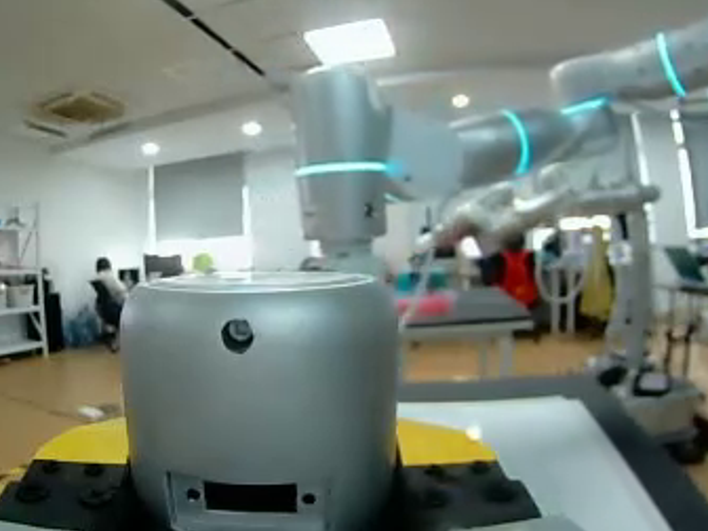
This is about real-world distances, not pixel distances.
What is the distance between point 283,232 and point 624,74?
4791 millimetres

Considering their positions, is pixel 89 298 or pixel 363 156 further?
pixel 89 298

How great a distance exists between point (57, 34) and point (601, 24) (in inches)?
161.68

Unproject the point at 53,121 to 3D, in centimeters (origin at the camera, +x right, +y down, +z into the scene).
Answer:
(-309.0, -149.3, 370.9)

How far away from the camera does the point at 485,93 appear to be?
165.67 inches

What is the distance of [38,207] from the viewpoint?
4.05 meters

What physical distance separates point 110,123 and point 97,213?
4.805 feet

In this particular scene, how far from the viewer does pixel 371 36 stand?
10.083ft

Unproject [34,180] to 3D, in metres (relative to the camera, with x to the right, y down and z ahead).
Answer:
(-3.735, -0.971, 4.225)

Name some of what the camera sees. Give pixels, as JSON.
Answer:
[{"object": "probe", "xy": [258, 487]}]

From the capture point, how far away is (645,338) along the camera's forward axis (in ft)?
6.44

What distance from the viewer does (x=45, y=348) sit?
13.127 feet

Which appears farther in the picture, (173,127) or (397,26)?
(173,127)

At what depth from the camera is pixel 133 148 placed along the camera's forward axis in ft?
15.69

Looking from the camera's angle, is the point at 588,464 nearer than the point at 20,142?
Yes

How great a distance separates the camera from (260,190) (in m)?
5.18

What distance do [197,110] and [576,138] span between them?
4220 mm

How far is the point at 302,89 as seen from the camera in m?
0.46
